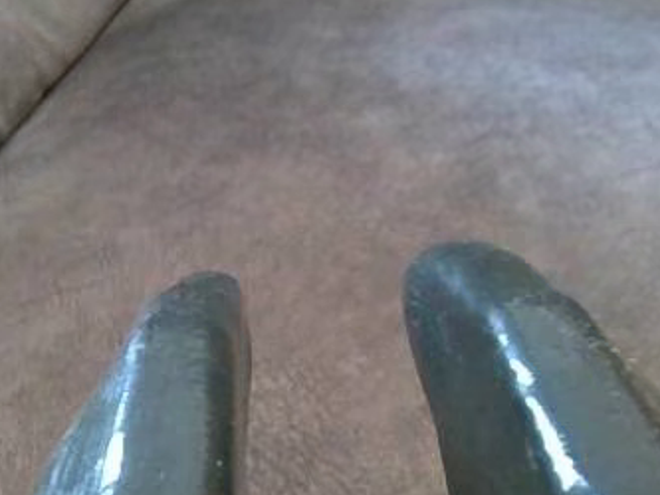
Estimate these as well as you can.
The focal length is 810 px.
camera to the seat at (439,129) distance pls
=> 332 mm
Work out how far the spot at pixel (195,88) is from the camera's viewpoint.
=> 366 mm
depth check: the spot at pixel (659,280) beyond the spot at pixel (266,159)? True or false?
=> false
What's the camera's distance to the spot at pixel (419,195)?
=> 298 mm
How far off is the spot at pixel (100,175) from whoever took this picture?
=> 310 mm
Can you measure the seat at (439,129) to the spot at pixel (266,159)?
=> 71 mm
